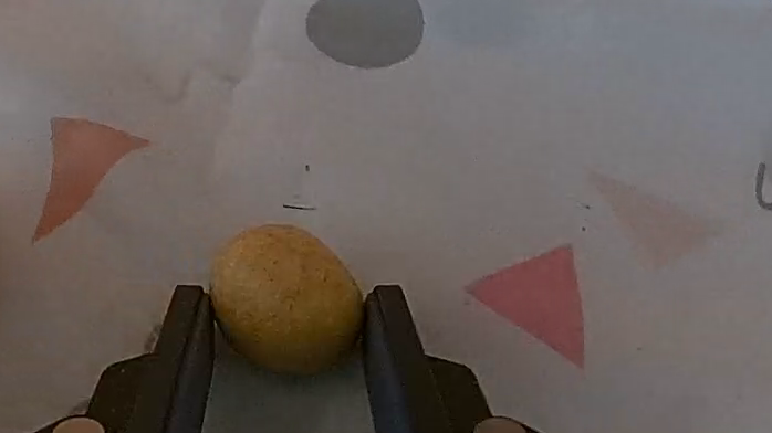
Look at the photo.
the small tan round fruit at (x=285, y=297) z distance from camera: 11.1 cm
required jaw opening for the small tan round fruit at (x=285, y=297): 2.3 cm
